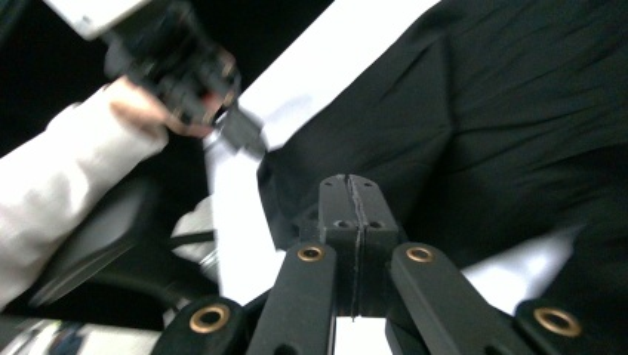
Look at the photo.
Would you say the surface at x=302, y=330 is behind the surface at x=507, y=138, depth-wise, from the camera's view? Answer: no
Tell me the distance from the camera to the surface at x=533, y=122. Answer: roughly 163 millimetres
Farther one, the surface at x=576, y=86 or the surface at x=467, y=308? Answer: the surface at x=576, y=86
How far are the surface at x=185, y=67 and the surface at x=467, y=308 from each other? Answer: roughly 244 millimetres
Determine whether the surface at x=568, y=120 is located at a distance greater than 300 millimetres from the camera. Answer: no
